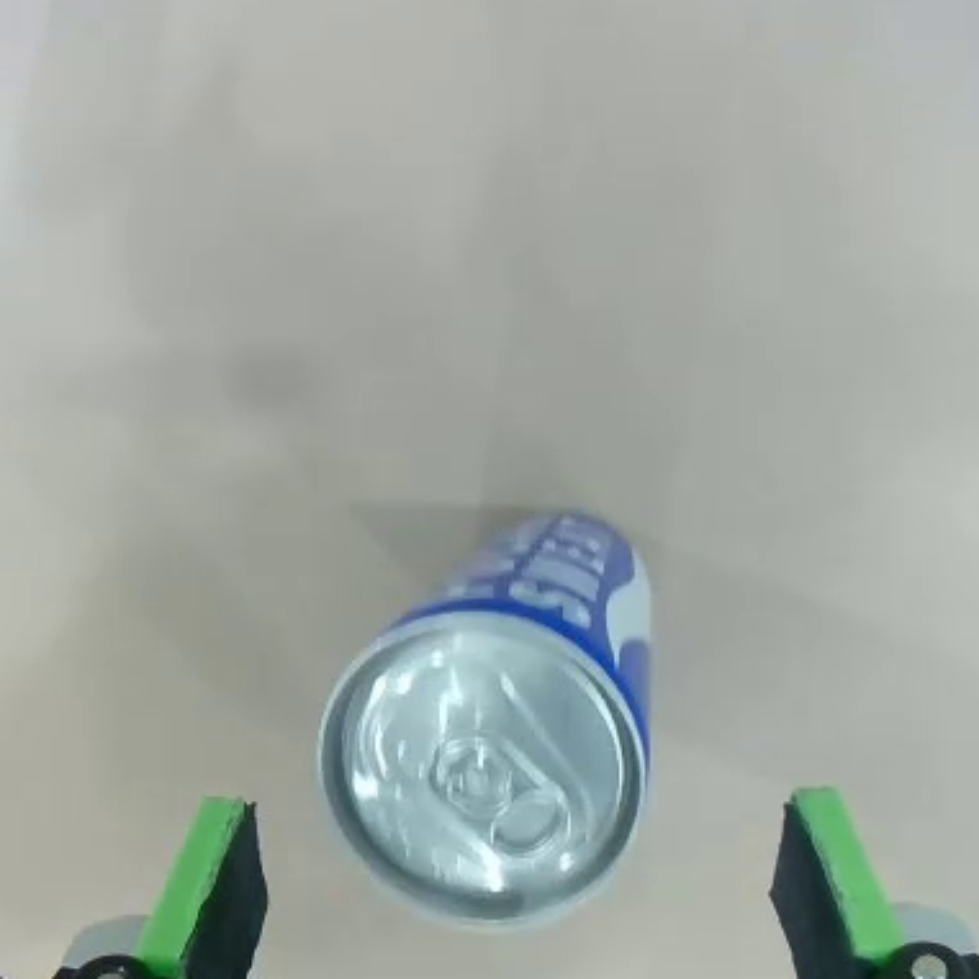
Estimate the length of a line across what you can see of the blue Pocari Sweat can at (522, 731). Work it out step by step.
True size ~ 5.1 cm
Edge pixels: (419, 606), (622, 852)
Size in the image = sqrt((622 - 419)**2 + (852 - 606)**2) = 319 px
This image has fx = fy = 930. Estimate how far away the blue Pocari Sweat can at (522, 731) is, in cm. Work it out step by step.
Distance from the camera = focal length * true size / size in the image = 930 * 5.1 / 319 = 14.9 cm
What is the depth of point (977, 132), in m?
0.22
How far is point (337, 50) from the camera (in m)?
0.25
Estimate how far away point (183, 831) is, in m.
0.30
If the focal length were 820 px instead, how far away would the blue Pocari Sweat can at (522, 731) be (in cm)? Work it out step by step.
Distance from the camera = focal length * true size / size in the image = 820 * 5.1 / 319 = 13.1 cm
